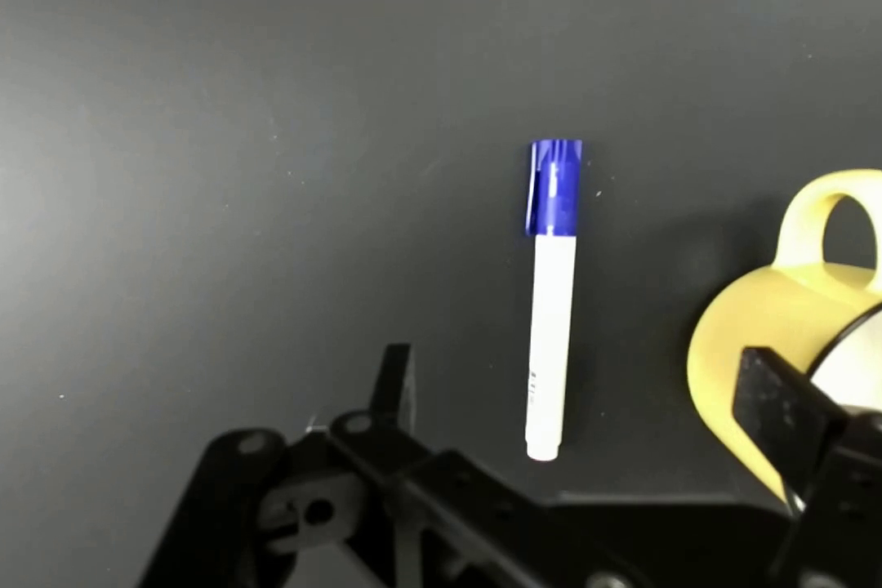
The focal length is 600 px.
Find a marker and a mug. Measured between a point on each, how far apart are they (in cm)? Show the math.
Marker: at (555, 152), depth ≈ 22.9 cm
Mug: at (878, 329), depth ≈ 17.0 cm
Gap across the image ≈ 10.5 cm
Depth gap = 22.9 - 17.0 = 5.9 cm
Distance = sqrt(gap across the image^2 + depth gap^2) = sqrt(10.5^2 + 5.9^2) = 12.0 cm
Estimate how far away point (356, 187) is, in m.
0.241
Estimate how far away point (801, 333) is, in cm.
18.9
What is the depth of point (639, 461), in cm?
27.1
